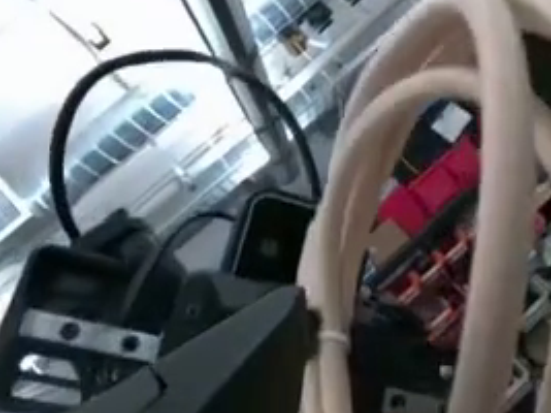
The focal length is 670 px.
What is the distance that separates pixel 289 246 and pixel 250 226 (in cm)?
1.9

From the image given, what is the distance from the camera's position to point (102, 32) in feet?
11.34

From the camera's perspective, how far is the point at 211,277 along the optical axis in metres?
0.25

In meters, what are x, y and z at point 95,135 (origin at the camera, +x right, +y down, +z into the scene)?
(-0.962, -0.394, 3.894)

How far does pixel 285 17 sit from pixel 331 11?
14.37 inches

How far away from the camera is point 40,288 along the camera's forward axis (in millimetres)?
247

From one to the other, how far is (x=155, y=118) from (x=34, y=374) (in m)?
3.89

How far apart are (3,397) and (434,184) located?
200.6 cm

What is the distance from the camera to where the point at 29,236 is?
160.61 inches

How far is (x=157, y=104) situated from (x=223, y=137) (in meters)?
0.61

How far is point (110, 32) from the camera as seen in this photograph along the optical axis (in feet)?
11.70

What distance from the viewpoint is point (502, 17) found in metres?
0.09

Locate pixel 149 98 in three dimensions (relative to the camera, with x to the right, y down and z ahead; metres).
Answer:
(-0.692, -0.617, 3.961)

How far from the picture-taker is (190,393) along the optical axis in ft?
0.23

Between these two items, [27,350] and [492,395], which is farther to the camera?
[27,350]

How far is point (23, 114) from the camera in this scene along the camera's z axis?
11.853ft

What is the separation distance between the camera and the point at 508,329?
76 millimetres

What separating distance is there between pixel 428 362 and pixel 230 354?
0.20m

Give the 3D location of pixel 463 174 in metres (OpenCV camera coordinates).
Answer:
(0.620, -0.105, 2.128)
